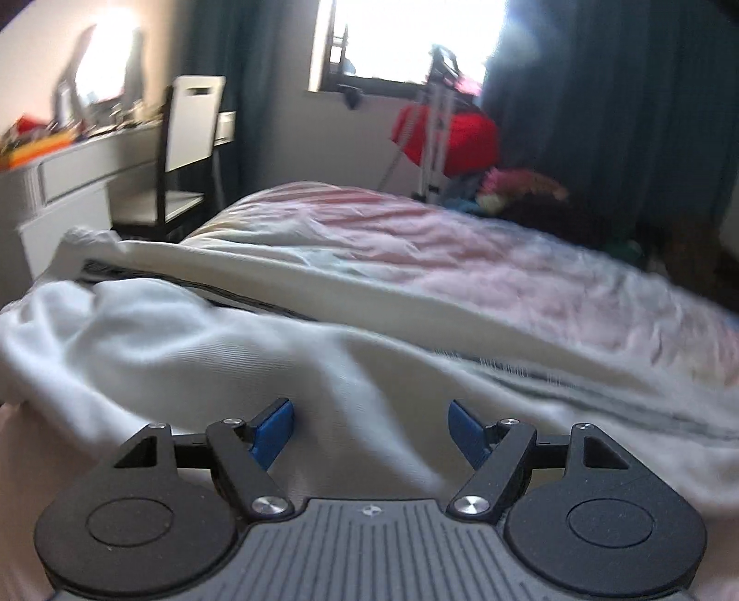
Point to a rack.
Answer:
[439, 135]

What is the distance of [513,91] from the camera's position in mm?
1129

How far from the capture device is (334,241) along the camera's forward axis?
1.419 feet

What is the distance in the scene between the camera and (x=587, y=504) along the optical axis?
0.05m

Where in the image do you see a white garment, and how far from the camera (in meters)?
(194, 352), 0.184 meters

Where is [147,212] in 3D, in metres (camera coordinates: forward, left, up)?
(1.099, 0.883, 0.426)

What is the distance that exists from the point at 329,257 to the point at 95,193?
94.0 cm

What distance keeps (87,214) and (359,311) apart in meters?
1.04

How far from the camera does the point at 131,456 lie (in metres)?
0.07

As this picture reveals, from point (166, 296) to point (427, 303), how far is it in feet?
0.67

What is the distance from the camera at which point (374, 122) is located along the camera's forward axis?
1.43 metres

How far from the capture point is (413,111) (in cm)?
102.4

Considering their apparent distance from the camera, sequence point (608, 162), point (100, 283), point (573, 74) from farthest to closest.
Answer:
point (608, 162) > point (573, 74) > point (100, 283)

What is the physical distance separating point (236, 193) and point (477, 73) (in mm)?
1385

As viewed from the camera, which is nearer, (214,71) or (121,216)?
(121,216)

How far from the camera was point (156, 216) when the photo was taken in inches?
41.21

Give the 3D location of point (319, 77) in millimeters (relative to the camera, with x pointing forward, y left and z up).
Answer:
(1385, 255, 1206)

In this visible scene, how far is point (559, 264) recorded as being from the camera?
0.51 metres

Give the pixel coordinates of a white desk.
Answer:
(74, 170)

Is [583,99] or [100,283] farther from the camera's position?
[583,99]
